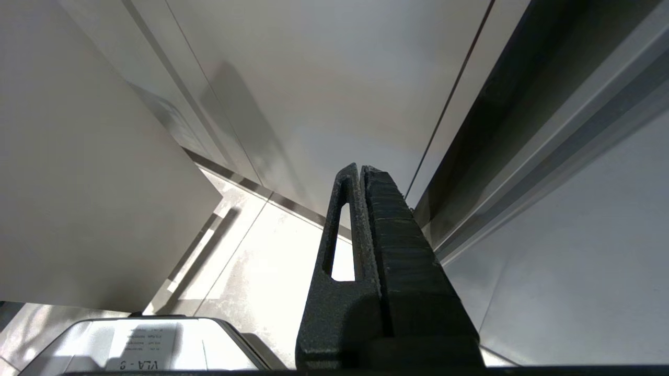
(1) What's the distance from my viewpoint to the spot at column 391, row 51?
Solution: 28.8 centimetres
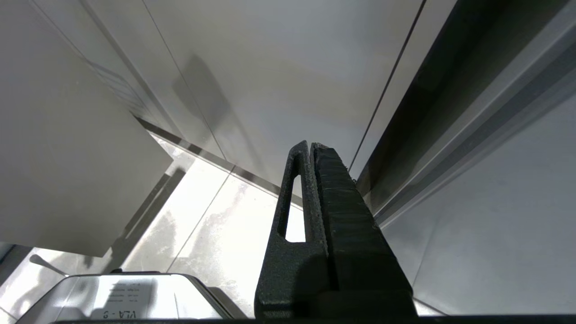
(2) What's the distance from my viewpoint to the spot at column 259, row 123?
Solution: 51.4 centimetres
